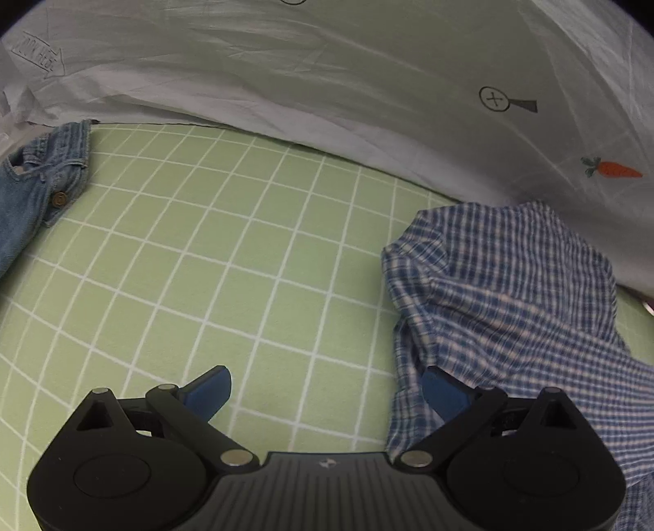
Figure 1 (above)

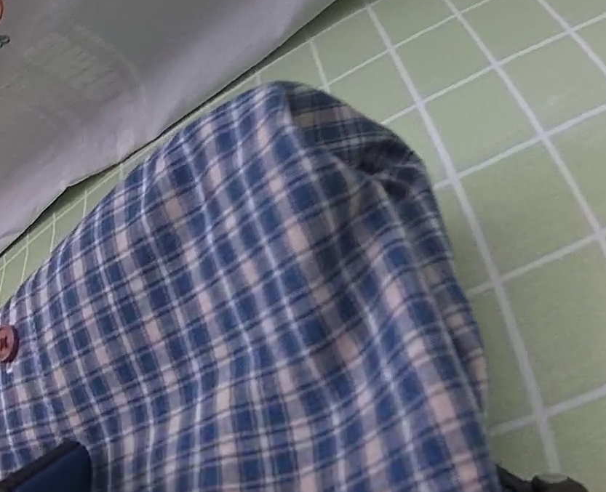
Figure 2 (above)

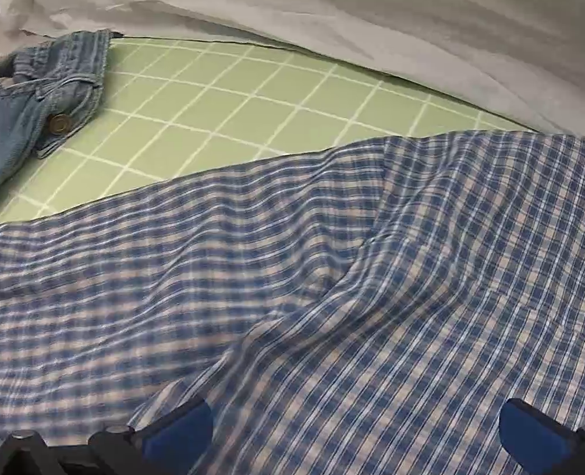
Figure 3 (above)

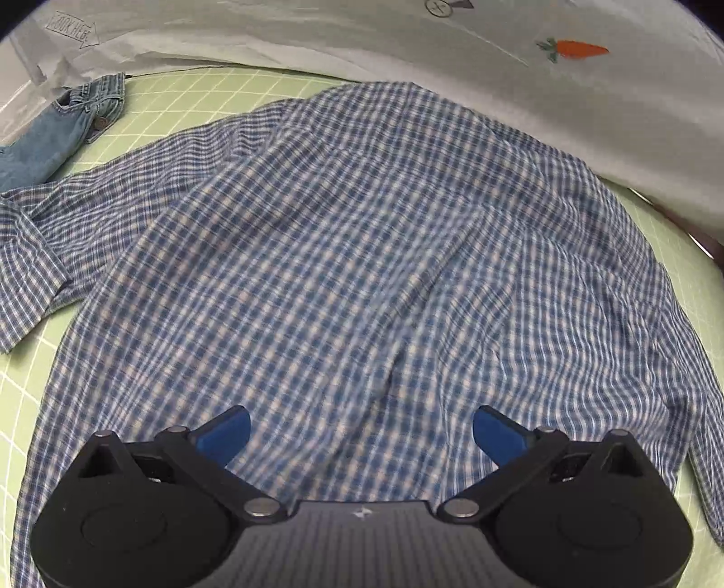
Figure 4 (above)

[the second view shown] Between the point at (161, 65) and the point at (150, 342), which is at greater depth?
point at (161, 65)
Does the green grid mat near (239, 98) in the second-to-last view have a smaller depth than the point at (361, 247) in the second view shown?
No
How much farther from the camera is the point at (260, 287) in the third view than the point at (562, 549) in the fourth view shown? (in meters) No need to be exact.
0.16
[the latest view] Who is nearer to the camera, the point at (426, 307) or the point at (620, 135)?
point at (426, 307)
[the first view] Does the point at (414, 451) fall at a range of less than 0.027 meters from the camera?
No
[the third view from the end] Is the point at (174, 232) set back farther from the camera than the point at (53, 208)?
No
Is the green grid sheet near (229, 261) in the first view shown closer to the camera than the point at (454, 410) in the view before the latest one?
No
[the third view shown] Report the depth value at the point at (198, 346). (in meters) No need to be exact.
0.18
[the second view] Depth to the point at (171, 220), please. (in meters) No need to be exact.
0.13
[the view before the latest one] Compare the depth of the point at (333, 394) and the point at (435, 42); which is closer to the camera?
point at (333, 394)
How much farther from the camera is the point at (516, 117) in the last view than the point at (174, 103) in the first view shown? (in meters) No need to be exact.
0.05
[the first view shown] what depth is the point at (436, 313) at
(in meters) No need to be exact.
0.19
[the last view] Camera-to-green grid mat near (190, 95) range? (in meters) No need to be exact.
0.30
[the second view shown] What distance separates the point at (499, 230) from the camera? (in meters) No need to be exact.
0.17
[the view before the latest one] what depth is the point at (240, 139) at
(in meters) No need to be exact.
0.28
